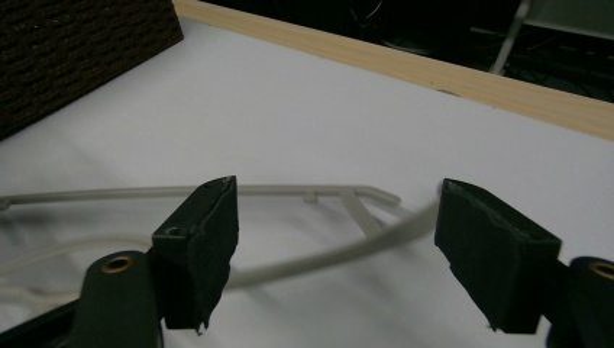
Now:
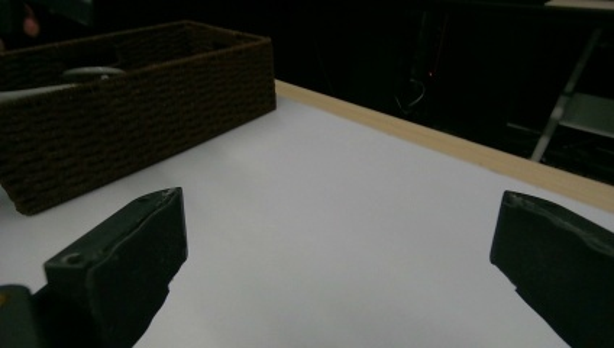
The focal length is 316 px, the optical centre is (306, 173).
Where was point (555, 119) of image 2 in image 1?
[520, 18]
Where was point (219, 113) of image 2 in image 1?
[96, 52]
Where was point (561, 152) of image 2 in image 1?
[524, 55]
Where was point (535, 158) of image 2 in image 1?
[497, 66]
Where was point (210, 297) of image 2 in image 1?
hidden
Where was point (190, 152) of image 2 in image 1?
[67, 109]
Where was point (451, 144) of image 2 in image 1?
[397, 61]
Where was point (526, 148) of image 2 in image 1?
[490, 54]
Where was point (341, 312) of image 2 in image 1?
[243, 309]
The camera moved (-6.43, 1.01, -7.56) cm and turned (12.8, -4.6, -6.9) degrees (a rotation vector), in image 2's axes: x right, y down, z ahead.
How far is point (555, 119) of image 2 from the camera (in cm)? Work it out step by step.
Same point in image 1: (520, 18)
Lens distortion: small
Without the rotation = (520, 18) rotated by (-12.8, 4.6, 6.9) degrees = (555, 119)
Disparity in x = 555 - 555 = 0 px, too small to triangulate
Depth by eye ~ 130.7 cm
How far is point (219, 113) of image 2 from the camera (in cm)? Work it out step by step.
Same point in image 1: (96, 52)
Lens distortion: small
Without the rotation = (96, 52) rotated by (-12.8, 4.6, 6.9) degrees = (152, 111)
Disparity in x = 152 - 219 = -67 px
Pixels from centre = 152 - 306 = -154 px
Depth = (focal length * move right - pixels from centre * move ahead) / disparity = (316 * (-6.43) - (-154) * (-7.56)) / (-67) = (-2031.88 - 1164.24) / (-67) = -3196.12 / (-67) = 47.7 cm
